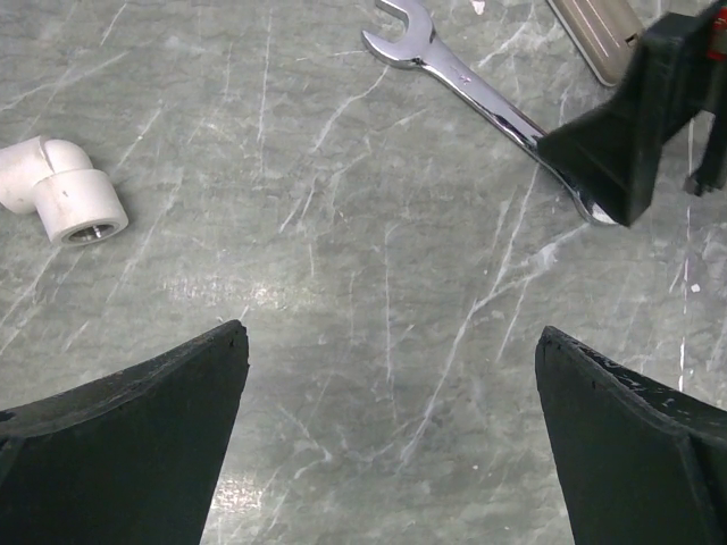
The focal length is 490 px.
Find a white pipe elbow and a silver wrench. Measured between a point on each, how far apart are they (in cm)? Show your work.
White pipe elbow: pixel (42, 178), depth ~ 24.7 cm
Silver wrench: pixel (420, 51), depth ~ 32.5 cm
Offset in the image plane ~ 21.8 cm
Depth offset = 32.5 - 24.7 = 7.8 cm
Straight-line distance = sqrt(offset in the image plane**2 + depth offset**2) = sqrt(21.8**2 + 7.8**2) = 23.2 cm
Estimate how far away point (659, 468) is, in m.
0.076
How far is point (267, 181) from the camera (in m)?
0.303
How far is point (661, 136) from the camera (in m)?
0.210
